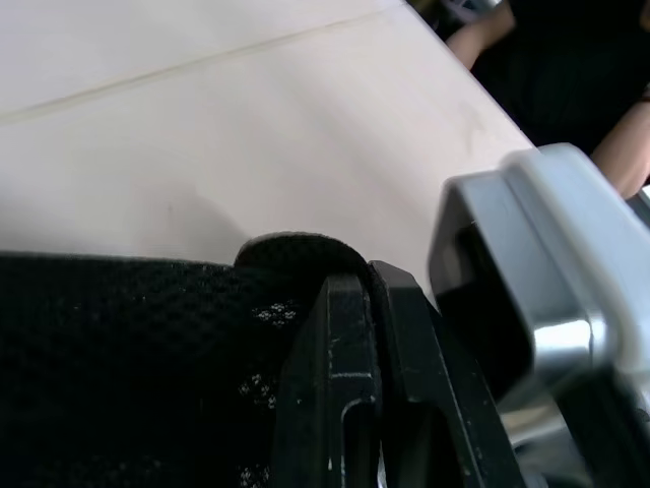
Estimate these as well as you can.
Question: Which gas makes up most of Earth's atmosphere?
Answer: Nitrogen

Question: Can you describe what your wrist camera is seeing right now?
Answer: Dark gripper jaws are closed against some black mesh-like material, above a pale surface. A blurry silver and white object is on the right, and part of a person in dark clothing is visible in the top right corner.

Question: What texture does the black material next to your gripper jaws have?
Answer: It has a mesh-like texture with a pattern of small holes.

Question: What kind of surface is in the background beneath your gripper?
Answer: A pale, off-white flat surface with a seam

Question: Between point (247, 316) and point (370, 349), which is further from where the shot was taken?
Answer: point (247, 316)

